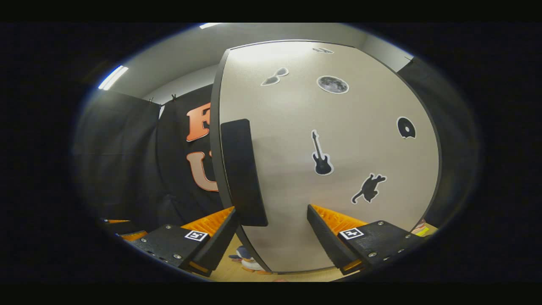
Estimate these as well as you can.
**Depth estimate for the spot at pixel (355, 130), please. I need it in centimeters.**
13.4 cm.

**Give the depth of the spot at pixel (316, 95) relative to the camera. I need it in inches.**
5.6 in.

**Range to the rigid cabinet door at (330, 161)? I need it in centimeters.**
13.7 cm.

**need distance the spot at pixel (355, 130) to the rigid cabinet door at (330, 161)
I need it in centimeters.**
5.2 cm.

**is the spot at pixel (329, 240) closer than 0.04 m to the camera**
No.

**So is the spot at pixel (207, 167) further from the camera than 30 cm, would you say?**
Yes.

